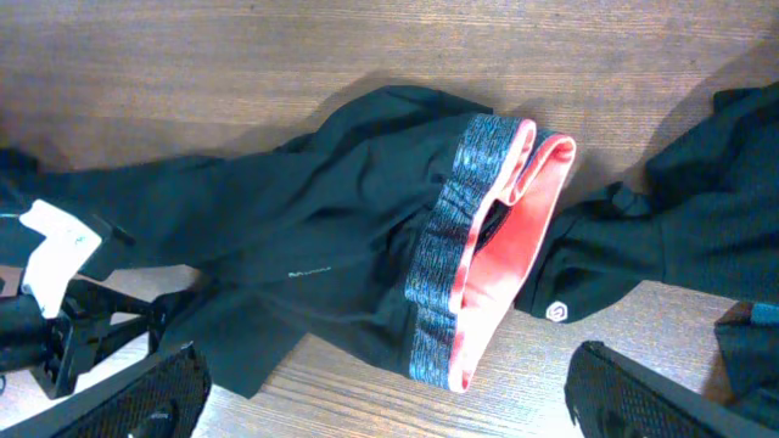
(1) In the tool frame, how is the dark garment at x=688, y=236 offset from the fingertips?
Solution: Right: 22.1 cm, down: 6.1 cm, forward: 18.6 cm.
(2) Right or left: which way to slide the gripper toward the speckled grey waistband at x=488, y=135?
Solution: Right.
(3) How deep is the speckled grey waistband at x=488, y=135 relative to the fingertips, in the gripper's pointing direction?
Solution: Approximately 21.2 cm.
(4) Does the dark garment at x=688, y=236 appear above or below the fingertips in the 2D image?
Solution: Above.
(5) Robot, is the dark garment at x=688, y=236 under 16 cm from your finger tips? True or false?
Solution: False.
